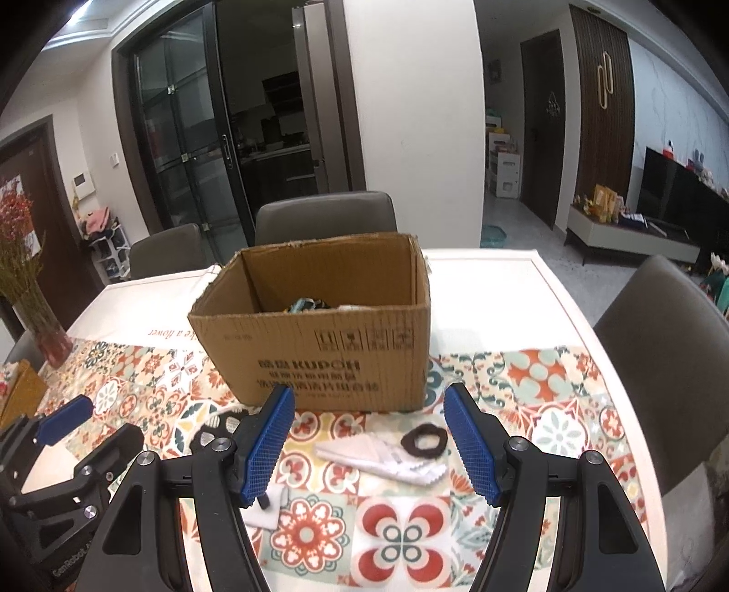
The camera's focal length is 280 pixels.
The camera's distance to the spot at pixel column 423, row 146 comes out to 112.6 centimetres.
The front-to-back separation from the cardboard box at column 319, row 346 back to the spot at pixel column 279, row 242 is 44.2 centimetres.
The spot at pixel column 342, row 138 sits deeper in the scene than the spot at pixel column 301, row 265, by 84.2 centimetres.
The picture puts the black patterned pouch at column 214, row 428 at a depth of 25.2 centimetres.
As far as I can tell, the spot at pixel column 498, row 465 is 6.7 centimetres from the camera.
